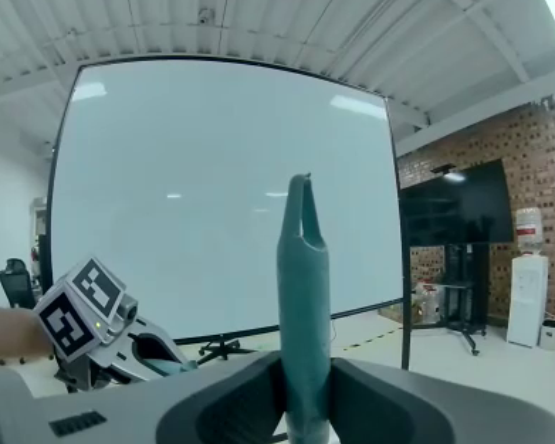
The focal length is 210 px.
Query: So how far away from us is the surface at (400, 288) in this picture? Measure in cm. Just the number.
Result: 71.6
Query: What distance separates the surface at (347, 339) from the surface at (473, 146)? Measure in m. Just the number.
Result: 2.601
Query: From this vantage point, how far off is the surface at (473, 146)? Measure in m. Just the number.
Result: 1.792
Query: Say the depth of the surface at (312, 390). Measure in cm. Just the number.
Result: 8.0
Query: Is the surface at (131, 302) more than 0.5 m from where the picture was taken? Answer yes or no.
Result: No.
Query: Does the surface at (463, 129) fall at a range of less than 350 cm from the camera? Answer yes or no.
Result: Yes.
